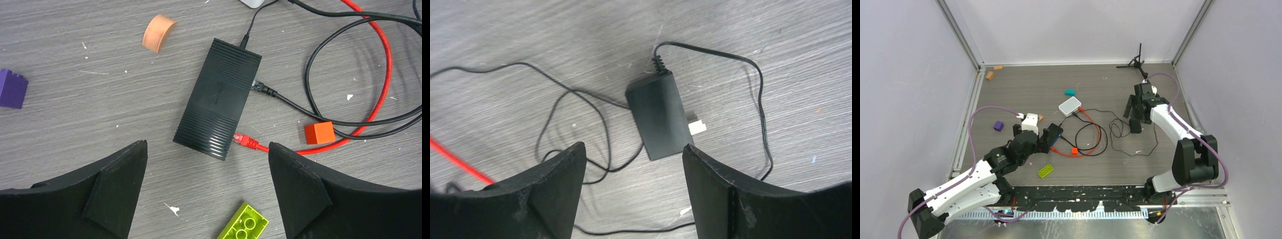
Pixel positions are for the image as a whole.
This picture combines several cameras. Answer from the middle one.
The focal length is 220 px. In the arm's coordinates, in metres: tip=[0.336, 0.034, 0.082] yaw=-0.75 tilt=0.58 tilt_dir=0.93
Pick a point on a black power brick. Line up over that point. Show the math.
Black power brick: at (660, 120)
Where the gripper would land: (638, 127)
Gap right in the picture ≈ 0.019 m
Gap up in the picture ≈ 0.007 m
Picture right, in the arm's axes = (cos(yaw), sin(yaw)) = (cos(-0.75), sin(-0.75)) = (0.732, -0.682)
Picture up, in the arm's axes = (-sin(yaw), cos(yaw)) = (0.682, 0.732)
Move = gap right * picture right + gap up * picture up = 0.019 * (0.732, -0.682) + 0.007 * (0.682, 0.732) = (0.019, -0.008) m
Target = tip + move = (0.336, 0.034) + (0.019, -0.008) = (0.355, 0.026) m
Distance to move = sqrt(0.019^2 + (-0.008)^2) = 0.021 m
Lined up already (within 0.02 m)? 0.021 >= 0.02, so no
